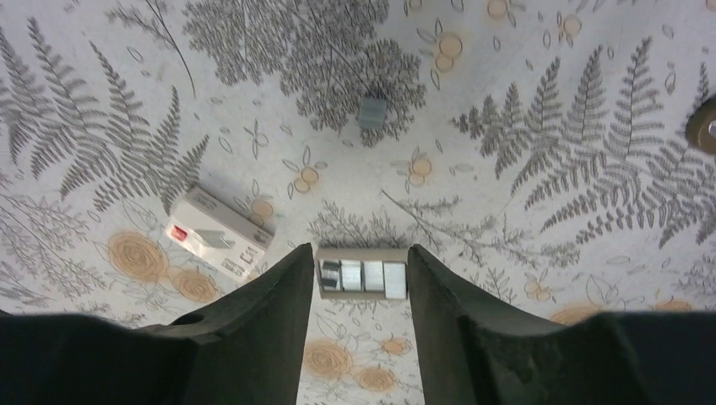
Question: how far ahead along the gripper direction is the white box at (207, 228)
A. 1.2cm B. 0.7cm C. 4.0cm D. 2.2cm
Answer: C. 4.0cm

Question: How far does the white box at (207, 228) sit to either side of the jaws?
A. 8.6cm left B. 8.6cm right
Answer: A. 8.6cm left

